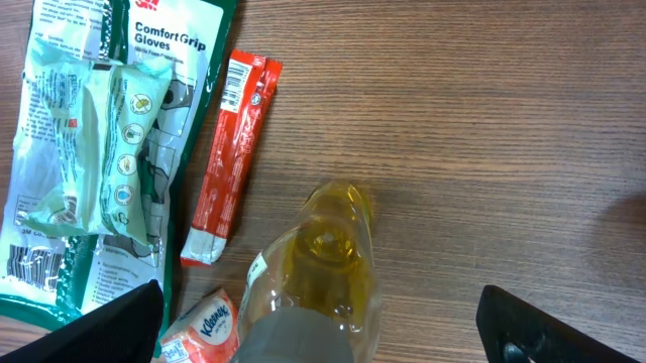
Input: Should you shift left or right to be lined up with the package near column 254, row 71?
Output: left
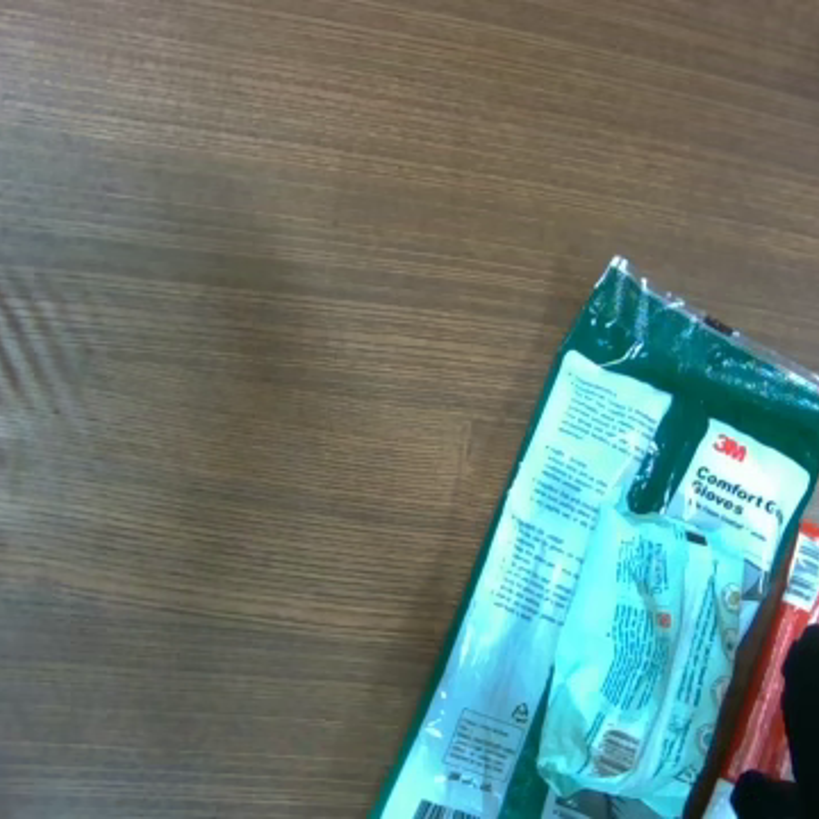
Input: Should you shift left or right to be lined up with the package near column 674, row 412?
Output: right
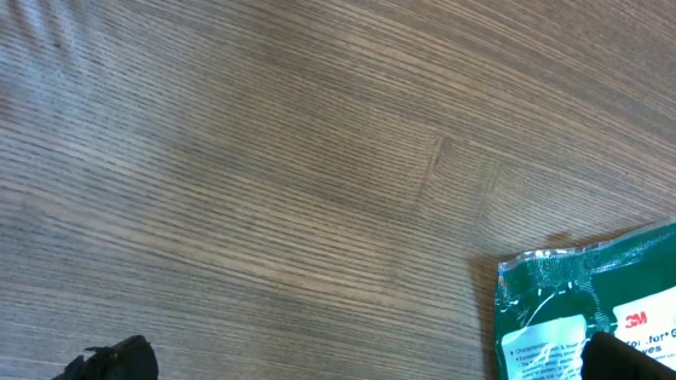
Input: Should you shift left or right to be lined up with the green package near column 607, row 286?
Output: right
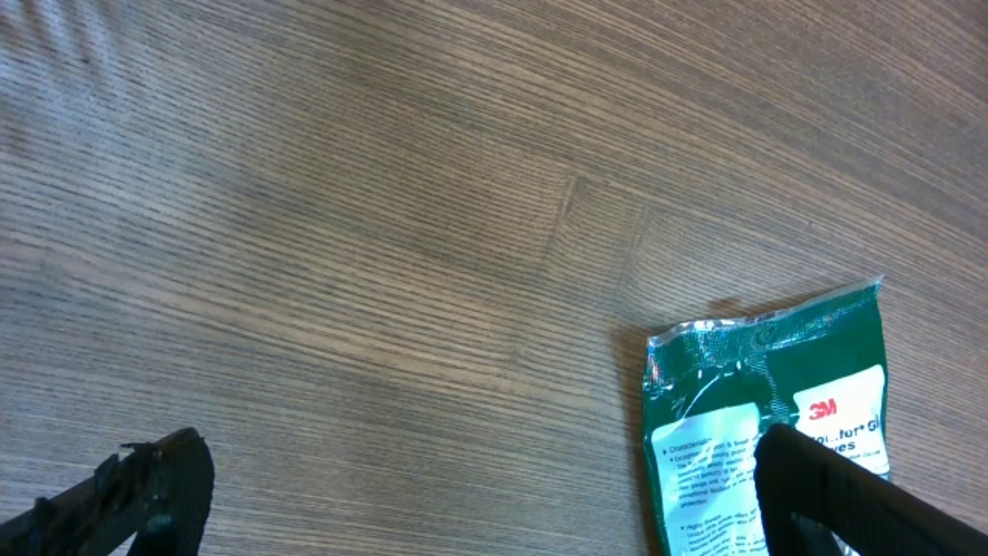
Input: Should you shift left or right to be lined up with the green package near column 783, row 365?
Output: right
